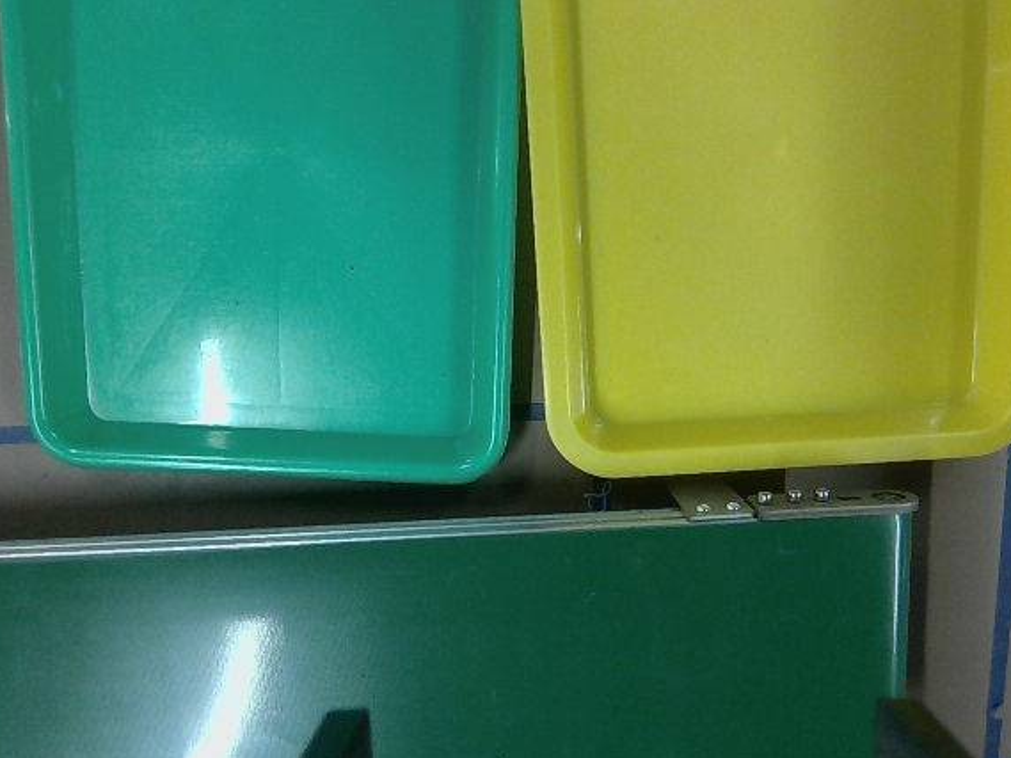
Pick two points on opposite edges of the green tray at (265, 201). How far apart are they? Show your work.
Actual size ≈ 24.9 cm
Edges: (16, 239), (512, 239)
Size in the image = 512 − 16 = 496 px
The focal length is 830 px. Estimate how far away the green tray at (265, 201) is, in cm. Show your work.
Depth = focal length × actual size / size in the image = 830 × 24.9 / 496 = 41.7 cm
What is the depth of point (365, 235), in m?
0.438
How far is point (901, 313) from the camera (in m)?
0.452
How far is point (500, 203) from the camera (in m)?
0.414
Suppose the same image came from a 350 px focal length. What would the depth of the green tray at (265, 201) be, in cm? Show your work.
Depth = focal length × actual size / size in the image = 350 × 24.9 / 496 = 17.6 cm
